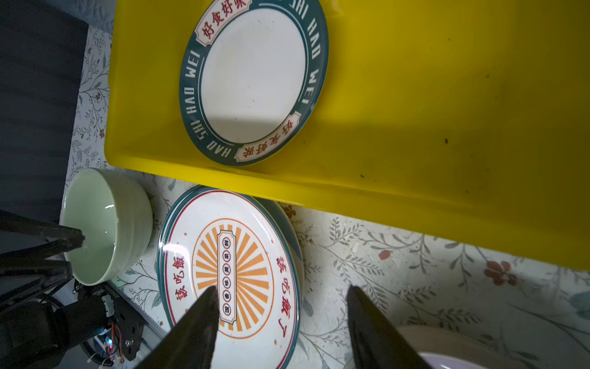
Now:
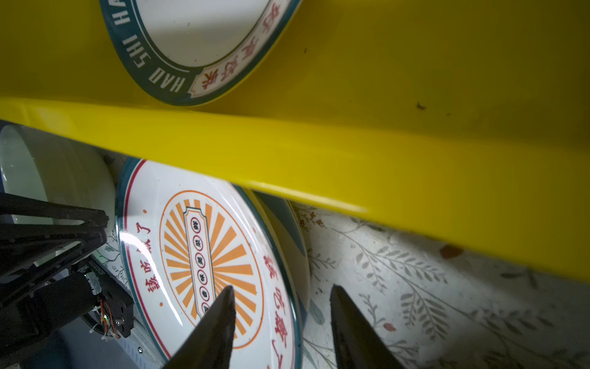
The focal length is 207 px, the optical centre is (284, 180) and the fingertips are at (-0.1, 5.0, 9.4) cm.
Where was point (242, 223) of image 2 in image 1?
[263, 238]
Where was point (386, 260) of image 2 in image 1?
[350, 264]
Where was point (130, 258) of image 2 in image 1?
[166, 272]
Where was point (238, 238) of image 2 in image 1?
[259, 249]
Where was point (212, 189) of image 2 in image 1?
[243, 216]
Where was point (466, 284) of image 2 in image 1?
[394, 275]
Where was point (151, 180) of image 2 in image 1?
[197, 211]
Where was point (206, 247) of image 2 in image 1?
[233, 259]
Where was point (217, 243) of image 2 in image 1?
[242, 254]
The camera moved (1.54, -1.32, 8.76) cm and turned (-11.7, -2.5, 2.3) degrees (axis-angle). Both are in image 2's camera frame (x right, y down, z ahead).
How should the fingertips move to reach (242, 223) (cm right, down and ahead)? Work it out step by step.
Match in image 1: (263, 238)
Lens distortion: small
With the camera's turn undone = (263, 238) rotated by (11.7, 2.5, -2.3) degrees = (274, 195)
Shift in x = 274 − 242 = 32 px
Pixels from centre = 274 − 284 = -10 px
Depth = (focal length × move right − pixels from centre × move ahead) / shift = (207 × 1.54 − (-10) × 8.76) / 32 = (318.78 − (-87.6)) / 32 = 406.38 / 32 = 12.7 cm
Right of the camera = (x − centre x) × depth / focal length = (242 − 284) × 12.7 / 207 = -2.6 cm
Down from the camera = (y − centre y) × depth / focal length = (223 − 180) × 12.7 / 207 = 2.6 cm
From the fingertips = (right, down, depth) − fingertips = (-2.6, 2.6, 12.7) − (-0.1, 5.0, 9.4) = (-2.5, -2.4, 3.3) cm
Between the fingers? no
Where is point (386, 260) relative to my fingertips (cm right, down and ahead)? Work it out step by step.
Match in image 1: (350, 264)
Lens distortion: small, but non-square pixels can throw off triangulation
Estimated depth ≈ 12.4 cm
Right of the camera ≈ 6.1 cm
Down from the camera ≈ 4.5 cm
From the fingertips = (right, down, depth) − fingertips = (6.1, 4.5, 12.4) − (-0.1, 5.0, 9.4) = (6.2, -0.5, 3.0) cm
Between the fingers? no
